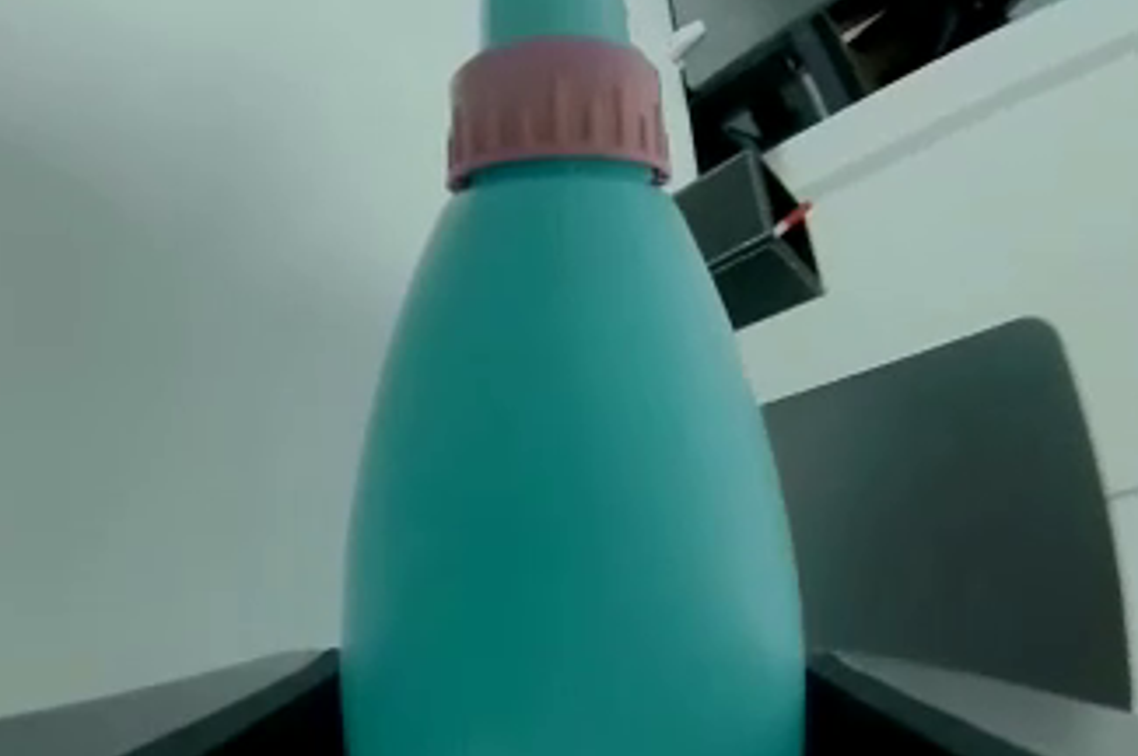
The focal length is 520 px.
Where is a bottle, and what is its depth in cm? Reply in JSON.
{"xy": [569, 617], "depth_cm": 6.6}
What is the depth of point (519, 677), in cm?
6.4
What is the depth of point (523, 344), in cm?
7.4
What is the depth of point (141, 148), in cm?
17.4
